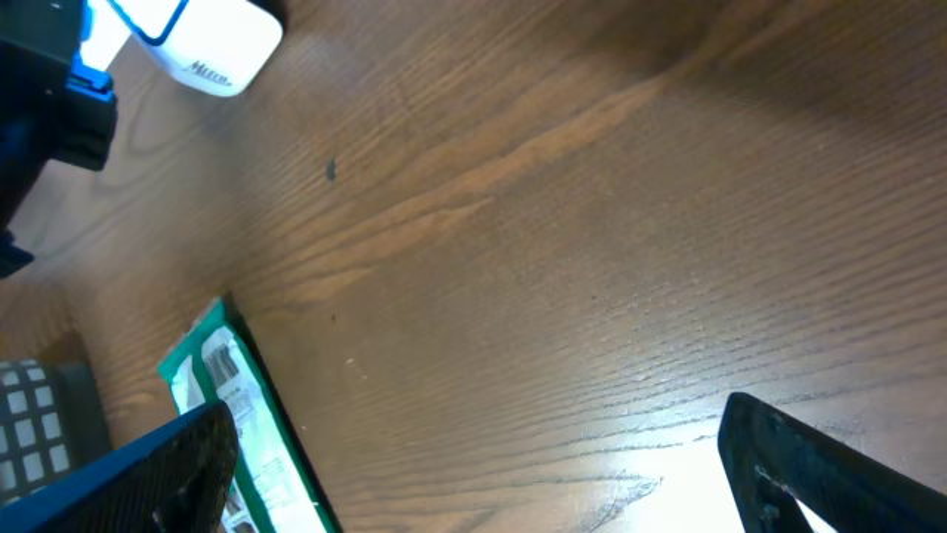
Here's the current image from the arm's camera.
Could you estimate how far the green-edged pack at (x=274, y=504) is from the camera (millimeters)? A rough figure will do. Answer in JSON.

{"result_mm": 399}

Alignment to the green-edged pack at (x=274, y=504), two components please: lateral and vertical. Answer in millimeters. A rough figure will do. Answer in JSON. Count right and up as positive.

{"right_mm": -164, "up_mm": -277}

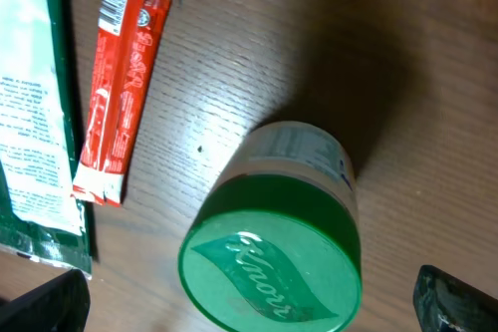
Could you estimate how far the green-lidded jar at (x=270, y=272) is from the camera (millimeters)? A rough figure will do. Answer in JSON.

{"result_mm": 110}

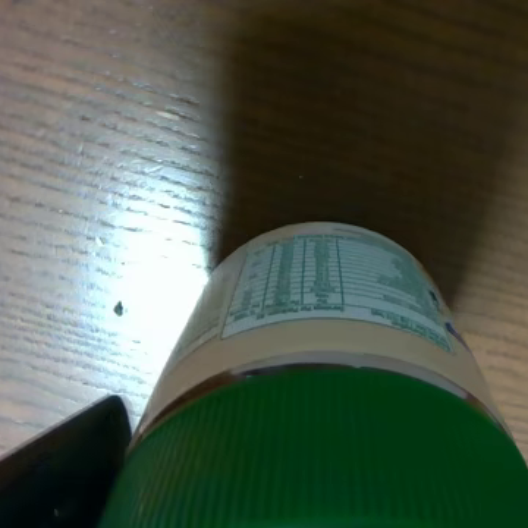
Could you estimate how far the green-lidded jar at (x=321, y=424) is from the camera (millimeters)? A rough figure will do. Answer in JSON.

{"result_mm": 56}

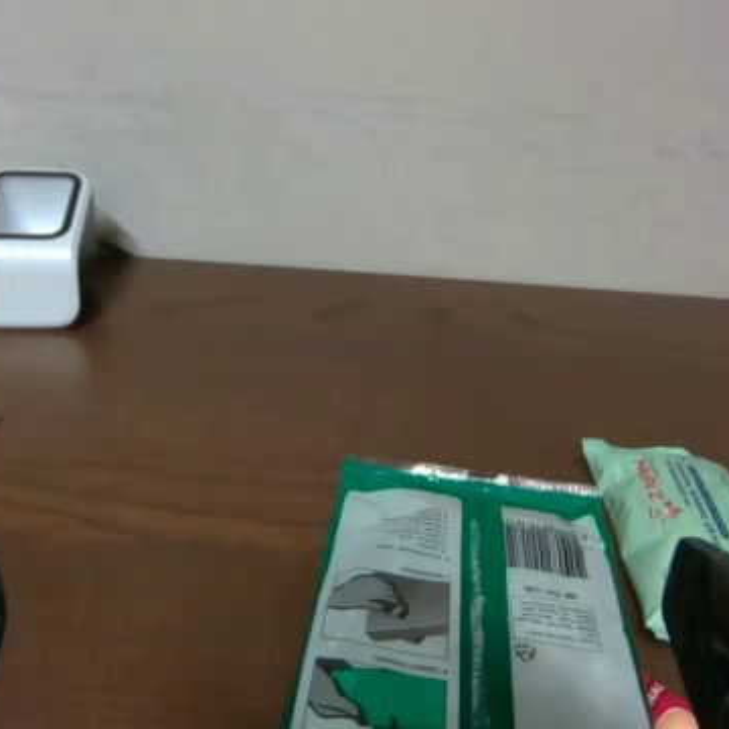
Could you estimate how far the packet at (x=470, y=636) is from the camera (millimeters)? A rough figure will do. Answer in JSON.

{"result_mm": 266}

